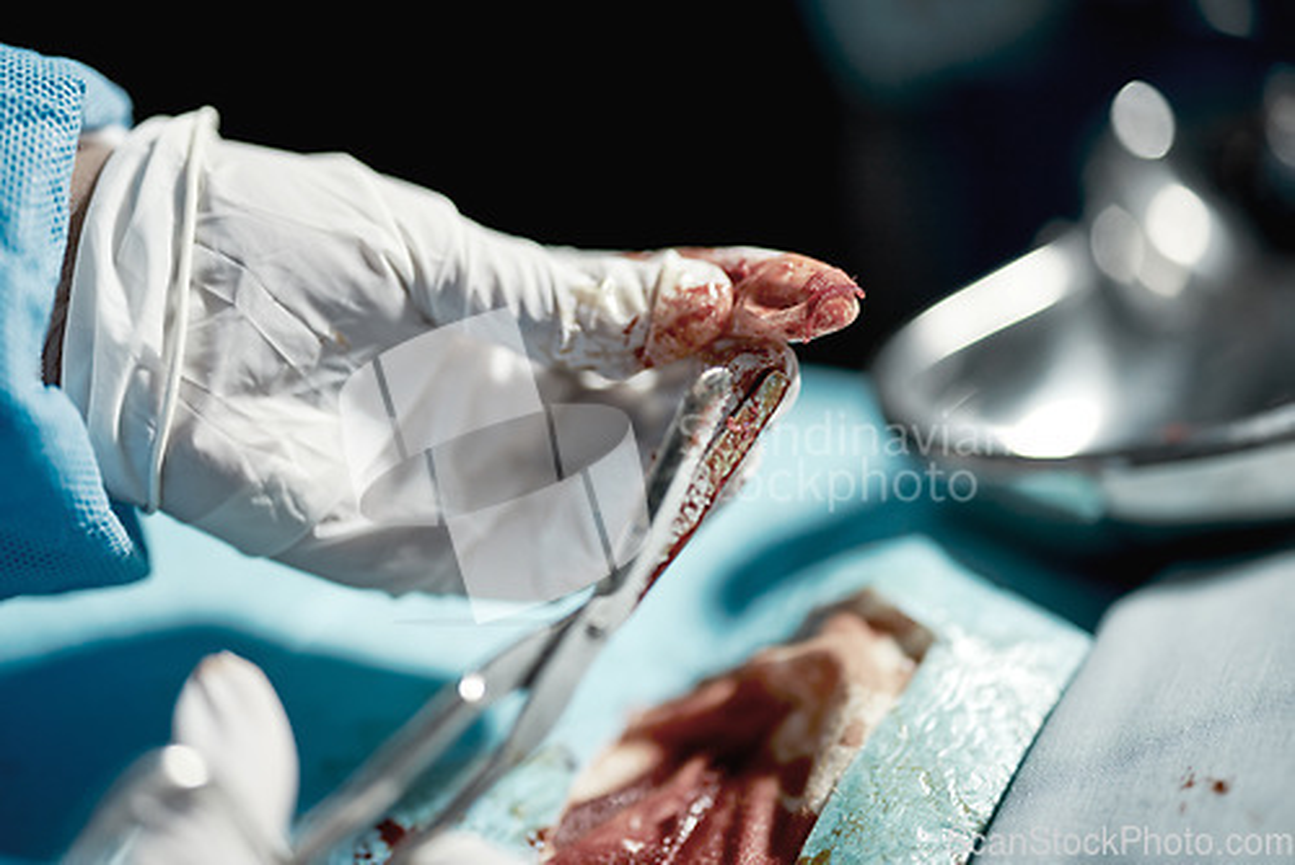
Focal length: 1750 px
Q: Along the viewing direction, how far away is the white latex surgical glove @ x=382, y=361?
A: 47.2 cm.
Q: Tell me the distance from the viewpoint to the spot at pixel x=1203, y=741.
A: Around 44.4 cm.
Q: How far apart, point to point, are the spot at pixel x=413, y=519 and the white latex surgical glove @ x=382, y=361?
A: Somewhere around 4.4 cm.
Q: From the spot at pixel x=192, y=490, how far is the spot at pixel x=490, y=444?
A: My estimate is 9.6 cm.
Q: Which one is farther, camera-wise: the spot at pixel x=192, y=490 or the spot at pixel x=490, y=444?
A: It would be the spot at pixel x=490, y=444.
